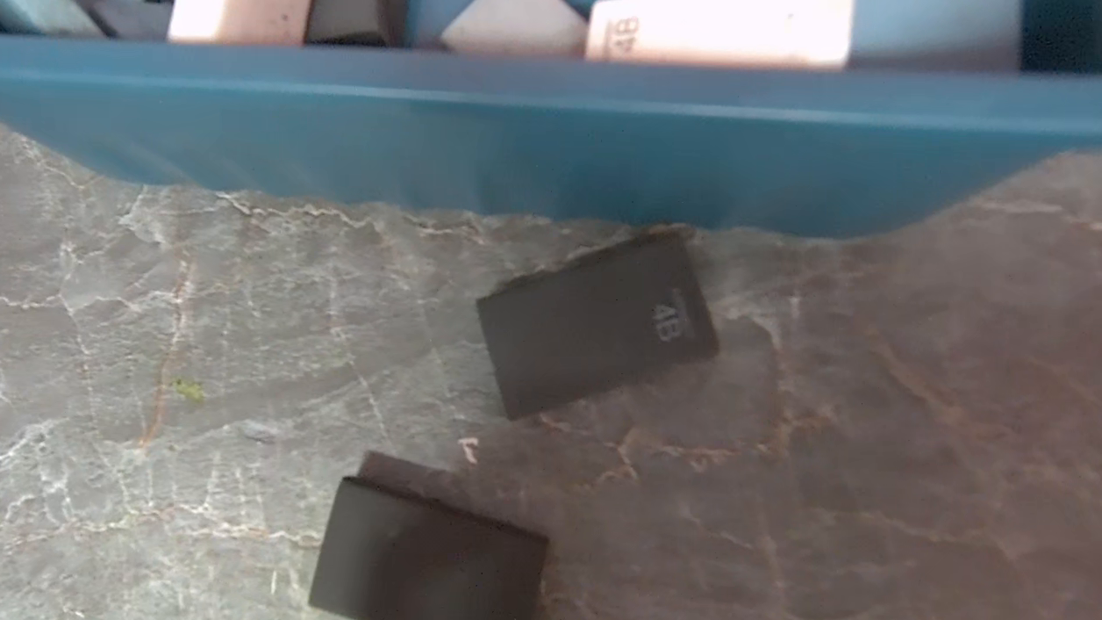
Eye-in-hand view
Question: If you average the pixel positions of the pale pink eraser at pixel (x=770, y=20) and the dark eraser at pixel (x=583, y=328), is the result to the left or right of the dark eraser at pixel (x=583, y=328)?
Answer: Right.

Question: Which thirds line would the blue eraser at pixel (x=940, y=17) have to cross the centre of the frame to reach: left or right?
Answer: Left.

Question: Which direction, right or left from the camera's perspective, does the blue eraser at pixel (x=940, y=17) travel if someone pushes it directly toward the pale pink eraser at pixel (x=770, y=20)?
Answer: Left.

